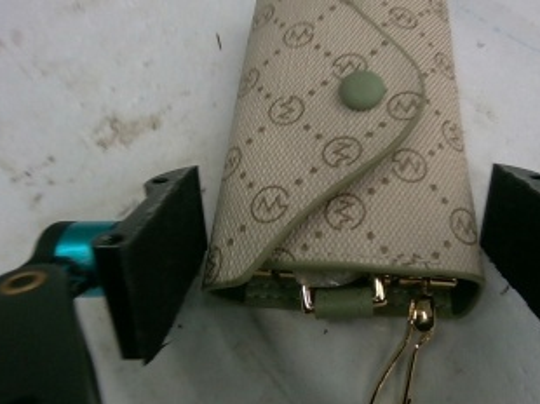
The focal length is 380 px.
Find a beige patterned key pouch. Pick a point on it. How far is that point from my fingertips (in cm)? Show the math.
Where the fingertips would meet: pixel (342, 230), depth ~ 11.2 cm
Beige patterned key pouch: pixel (345, 230), depth ~ 7.5 cm
Forward = object depth - fingertip depth = 7.5 - 11.2 = -3.7 cm
Right of the fingertips ~ -0.2 cm
Down from the fingertips ~ -0.2 cm
Total distance = sqrt(forward**2 + right**2 + down**2) = sqrt((-3.7)**2 + (-0.2)**2 + (-0.2)**2) = 3.7 cm
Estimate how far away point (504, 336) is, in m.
0.090
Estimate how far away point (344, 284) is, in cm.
8.1
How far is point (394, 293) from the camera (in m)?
0.083
